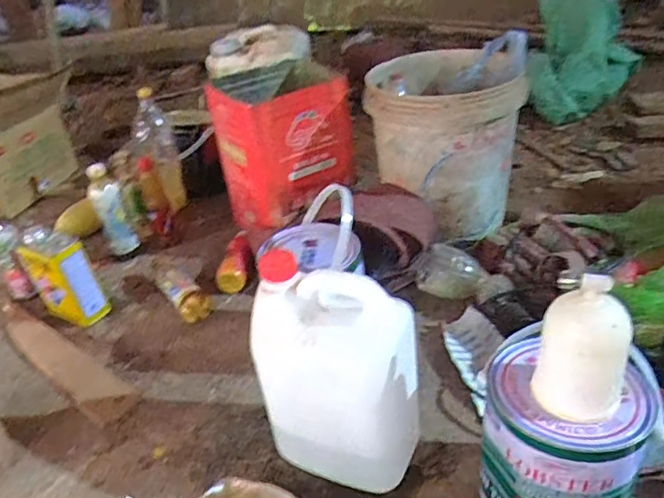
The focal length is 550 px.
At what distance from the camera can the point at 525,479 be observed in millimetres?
556

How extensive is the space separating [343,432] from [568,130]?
1371 mm

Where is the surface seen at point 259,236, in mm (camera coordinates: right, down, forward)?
(-156, -27, 1190)

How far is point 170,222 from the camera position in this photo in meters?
1.296

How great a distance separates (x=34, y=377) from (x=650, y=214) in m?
1.158

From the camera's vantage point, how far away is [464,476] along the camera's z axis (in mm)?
703

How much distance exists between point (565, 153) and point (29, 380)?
55.37 inches

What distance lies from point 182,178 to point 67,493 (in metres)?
0.881

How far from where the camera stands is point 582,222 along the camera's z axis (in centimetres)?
103.7

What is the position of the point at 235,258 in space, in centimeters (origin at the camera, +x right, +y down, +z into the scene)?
(-19.4, 2.0, 110.6)

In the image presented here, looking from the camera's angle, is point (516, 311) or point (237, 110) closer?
point (516, 311)

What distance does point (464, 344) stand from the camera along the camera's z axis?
90.6 cm

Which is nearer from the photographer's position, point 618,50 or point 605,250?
point 605,250

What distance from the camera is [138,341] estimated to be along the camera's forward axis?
3.345 feet

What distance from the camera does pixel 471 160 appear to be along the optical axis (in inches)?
42.14

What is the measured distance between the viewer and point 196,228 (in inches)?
52.09

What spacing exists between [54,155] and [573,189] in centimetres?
145.1

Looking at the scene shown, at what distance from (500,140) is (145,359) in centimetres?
77.0

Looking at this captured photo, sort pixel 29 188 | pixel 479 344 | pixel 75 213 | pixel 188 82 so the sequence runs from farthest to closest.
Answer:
pixel 188 82 → pixel 29 188 → pixel 75 213 → pixel 479 344

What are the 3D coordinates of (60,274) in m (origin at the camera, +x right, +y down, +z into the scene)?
(-0.501, 0.047, 1.013)

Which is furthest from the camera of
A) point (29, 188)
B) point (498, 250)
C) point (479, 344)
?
point (29, 188)

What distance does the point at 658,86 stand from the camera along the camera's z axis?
1.707 m
